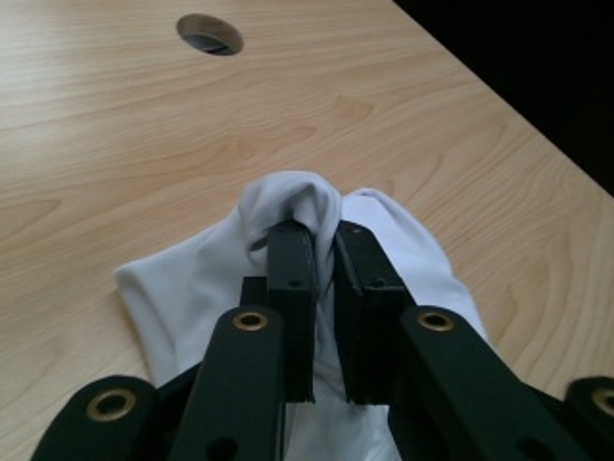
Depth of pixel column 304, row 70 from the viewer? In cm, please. About 31.6 cm.
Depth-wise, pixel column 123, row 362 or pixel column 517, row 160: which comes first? Pixel column 123, row 362.
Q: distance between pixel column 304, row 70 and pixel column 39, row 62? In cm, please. About 17.7 cm.
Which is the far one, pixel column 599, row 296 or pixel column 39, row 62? Pixel column 599, row 296.
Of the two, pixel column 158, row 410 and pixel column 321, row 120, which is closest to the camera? Pixel column 158, row 410.
